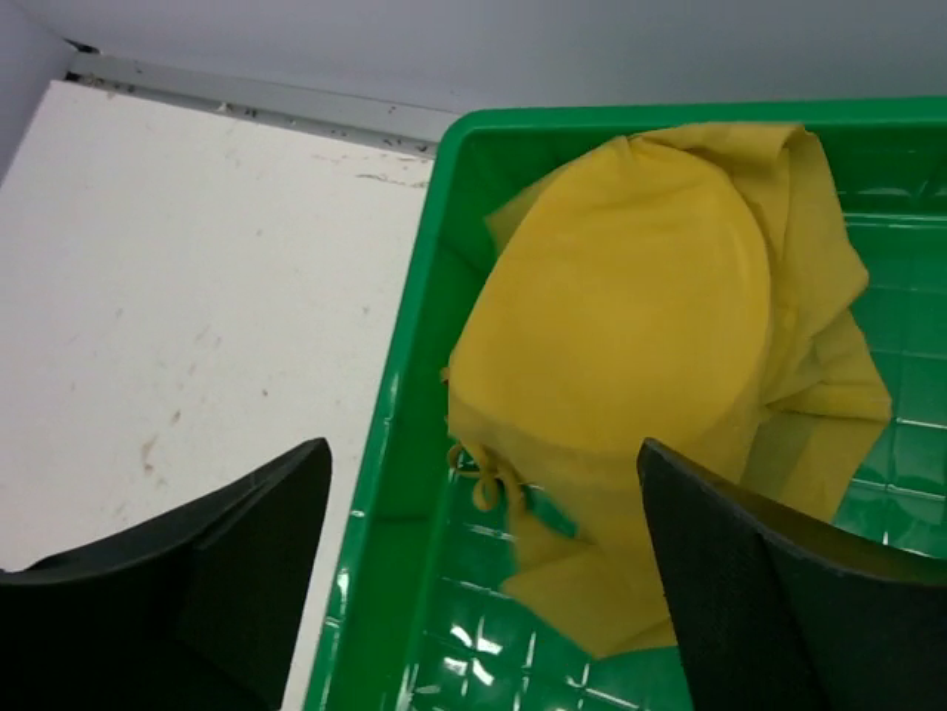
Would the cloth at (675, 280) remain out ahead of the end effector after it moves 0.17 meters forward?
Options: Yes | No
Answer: No
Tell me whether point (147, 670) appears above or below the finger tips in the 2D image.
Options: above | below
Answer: below
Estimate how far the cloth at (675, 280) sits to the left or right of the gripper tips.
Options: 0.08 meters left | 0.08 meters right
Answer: 0.08 meters right
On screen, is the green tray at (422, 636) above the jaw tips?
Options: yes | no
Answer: no
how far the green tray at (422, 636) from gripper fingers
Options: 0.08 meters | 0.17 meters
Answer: 0.17 meters
